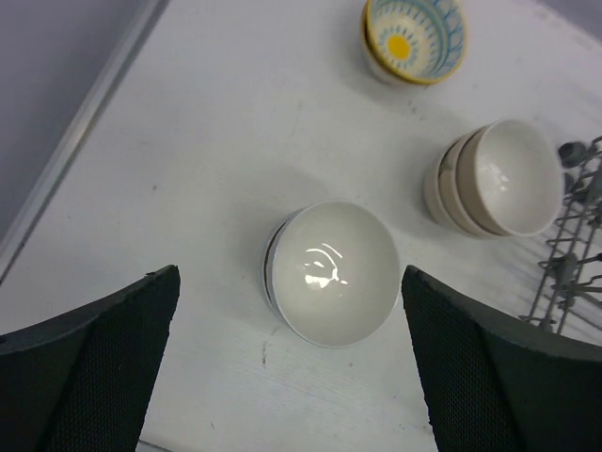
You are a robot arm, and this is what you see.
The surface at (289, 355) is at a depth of 39.0 cm.
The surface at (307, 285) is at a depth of 33.4 cm.
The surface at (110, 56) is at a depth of 38.3 cm.
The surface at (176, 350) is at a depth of 36.6 cm.
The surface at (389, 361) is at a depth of 41.4 cm.
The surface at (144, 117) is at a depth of 38.1 cm.
